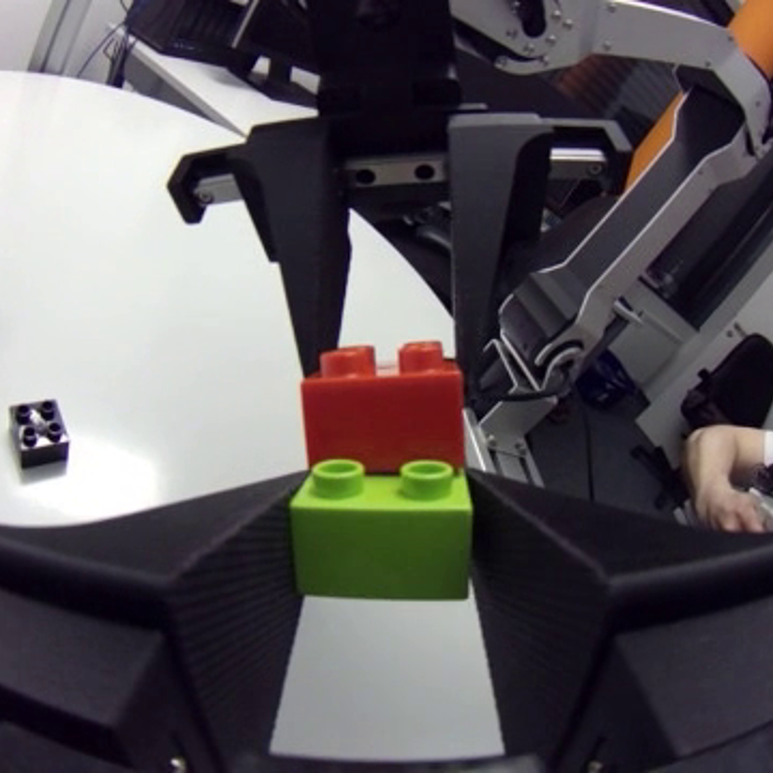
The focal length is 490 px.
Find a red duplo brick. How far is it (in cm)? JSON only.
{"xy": [381, 415], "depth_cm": 9.4}
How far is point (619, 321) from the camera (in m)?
1.749
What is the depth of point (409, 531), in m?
0.079
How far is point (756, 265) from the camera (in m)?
2.849
